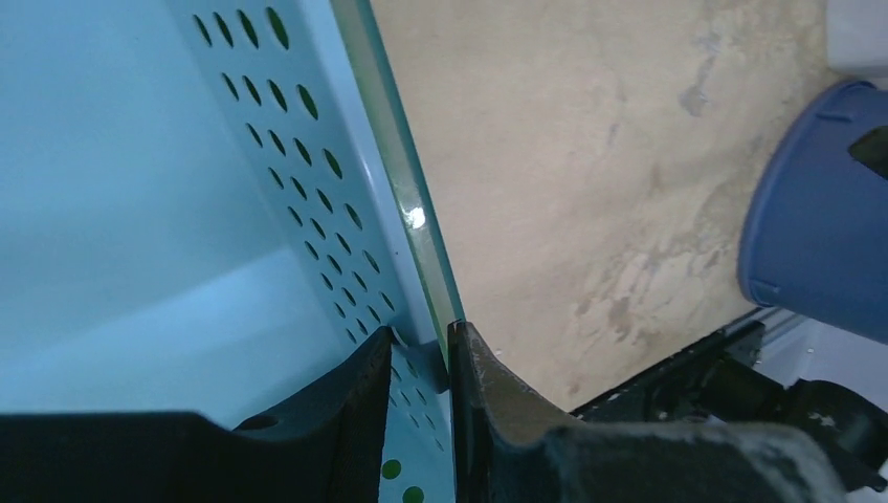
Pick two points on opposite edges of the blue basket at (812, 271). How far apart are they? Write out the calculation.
Physical span ≈ 20.0 cm
Opposite edges: (813, 103), (813, 316)
Span in pixels = 316 − 103 = 213 px
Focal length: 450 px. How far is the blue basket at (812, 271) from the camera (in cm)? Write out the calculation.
Depth = focal length × physical span ÷ span in pixels = 450 × 20.0 ÷ 213 = 42.3 cm
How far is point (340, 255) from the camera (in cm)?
14.0
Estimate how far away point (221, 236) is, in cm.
17.2
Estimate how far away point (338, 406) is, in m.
0.08
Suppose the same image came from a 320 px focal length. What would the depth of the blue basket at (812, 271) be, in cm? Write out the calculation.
Depth = focal length × physical span ÷ span in pixels = 320 × 20.0 ÷ 213 = 30.0 cm
